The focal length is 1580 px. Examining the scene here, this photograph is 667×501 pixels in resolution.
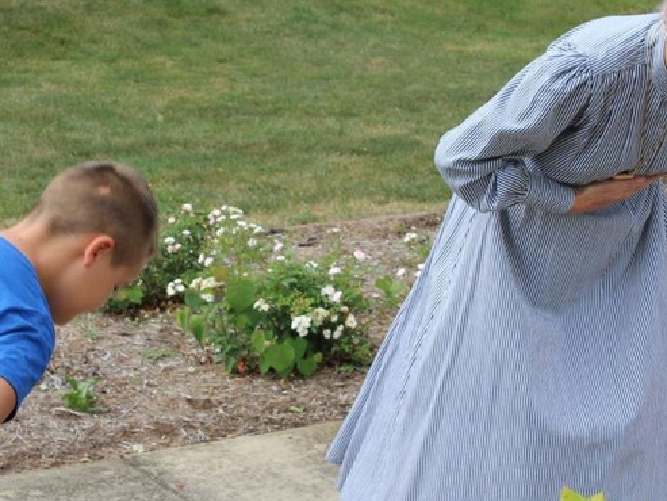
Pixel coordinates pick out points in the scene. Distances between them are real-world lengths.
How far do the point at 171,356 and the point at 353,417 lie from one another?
1853mm

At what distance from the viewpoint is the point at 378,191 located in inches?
323

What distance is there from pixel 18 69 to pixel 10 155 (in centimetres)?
289

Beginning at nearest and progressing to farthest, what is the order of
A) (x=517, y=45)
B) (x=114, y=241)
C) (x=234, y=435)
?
(x=114, y=241) → (x=234, y=435) → (x=517, y=45)

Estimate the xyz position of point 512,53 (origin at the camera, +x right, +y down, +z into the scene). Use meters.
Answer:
(1.47, -1.62, 13.11)

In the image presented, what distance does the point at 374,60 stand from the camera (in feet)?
41.3

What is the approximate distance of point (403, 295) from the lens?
6.01m

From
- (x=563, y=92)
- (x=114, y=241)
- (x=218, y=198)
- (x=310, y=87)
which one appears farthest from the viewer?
(x=310, y=87)

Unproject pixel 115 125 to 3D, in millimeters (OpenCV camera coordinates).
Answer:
(-1370, -787, 9946)

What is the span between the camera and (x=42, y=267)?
2.43 m

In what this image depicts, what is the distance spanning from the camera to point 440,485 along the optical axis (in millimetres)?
3291

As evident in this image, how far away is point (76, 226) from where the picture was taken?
2.42 m

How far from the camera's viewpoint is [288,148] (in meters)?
9.39

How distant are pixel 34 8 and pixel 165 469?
9.41 meters

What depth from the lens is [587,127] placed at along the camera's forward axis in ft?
10.4

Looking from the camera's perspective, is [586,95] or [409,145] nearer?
[586,95]

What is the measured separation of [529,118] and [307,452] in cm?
182

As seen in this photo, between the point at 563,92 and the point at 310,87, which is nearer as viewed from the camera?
the point at 563,92

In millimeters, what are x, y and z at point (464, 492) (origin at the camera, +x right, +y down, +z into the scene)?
(272, 500, 3276)

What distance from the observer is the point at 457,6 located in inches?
588

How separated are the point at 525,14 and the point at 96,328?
9796mm

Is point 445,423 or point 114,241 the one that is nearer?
point 114,241

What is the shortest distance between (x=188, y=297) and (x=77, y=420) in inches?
33.2
